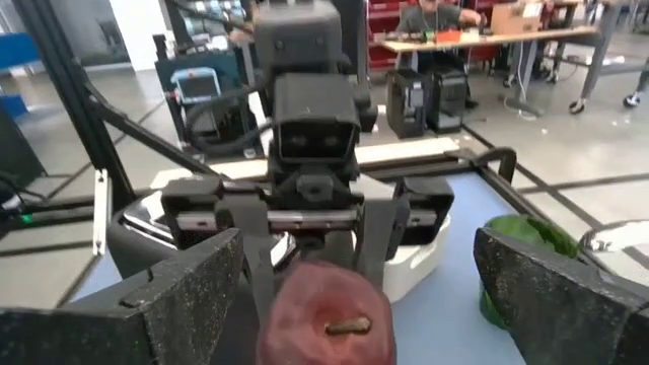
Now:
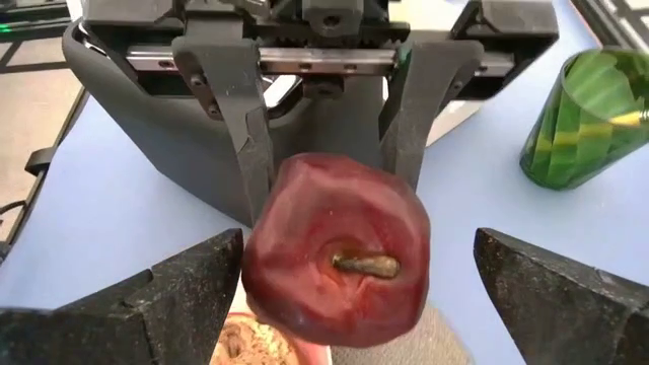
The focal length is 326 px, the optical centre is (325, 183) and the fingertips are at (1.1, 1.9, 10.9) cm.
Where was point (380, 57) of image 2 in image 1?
[347, 214]
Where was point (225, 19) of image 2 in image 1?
[247, 193]
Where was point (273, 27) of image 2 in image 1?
[277, 198]
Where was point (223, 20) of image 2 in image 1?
[246, 194]
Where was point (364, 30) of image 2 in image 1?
[335, 198]
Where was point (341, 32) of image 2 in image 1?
[320, 198]
